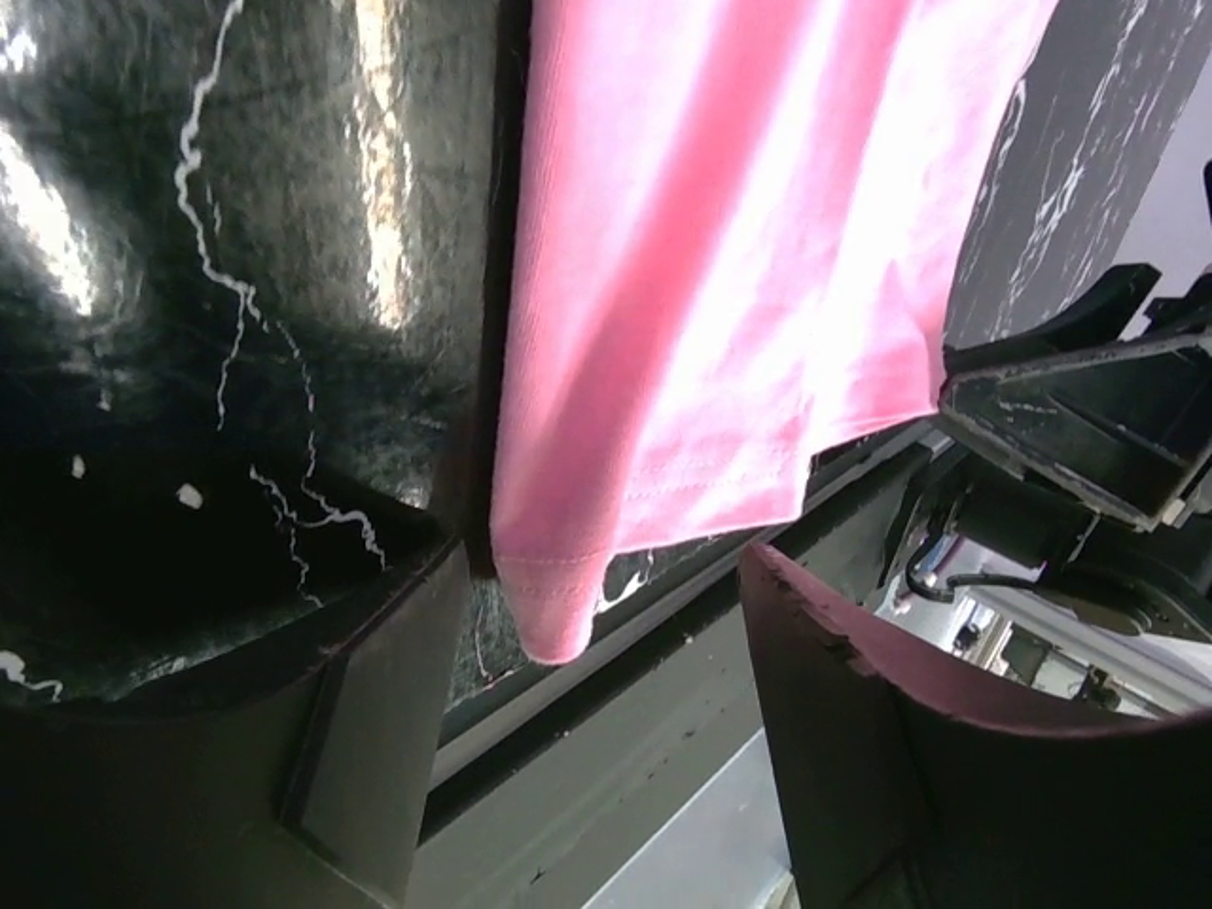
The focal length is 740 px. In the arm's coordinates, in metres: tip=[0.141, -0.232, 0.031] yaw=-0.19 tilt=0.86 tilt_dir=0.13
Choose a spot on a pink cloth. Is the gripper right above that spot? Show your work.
Pink cloth: pixel (750, 171)
Where the gripper would land: (598, 556)
Error right in the picture ≈ 0.052 m
Error up in the picture ≈ 0.064 m
Picture right, in the arm's axes = (cos(yaw), sin(yaw)) = (cos(-0.19), sin(-0.19)) = (0.982, -0.189)
Picture up, in the arm's axes = (-sin(yaw), cos(yaw)) = (0.189, 0.982)
Move = error right * picture right + error up * picture up = 0.052 * (0.982, -0.189) + 0.064 * (0.189, 0.982) = (0.063, 0.053) m
New position = tip + move = (0.141, -0.232) + (0.063, 0.053) = (0.204, -0.179) m
Length of the move = sqrt(0.063^2 + 0.053^2) = 0.082 m
Lined up (within 0.02 m)? 0.082 >= 0.02, so no
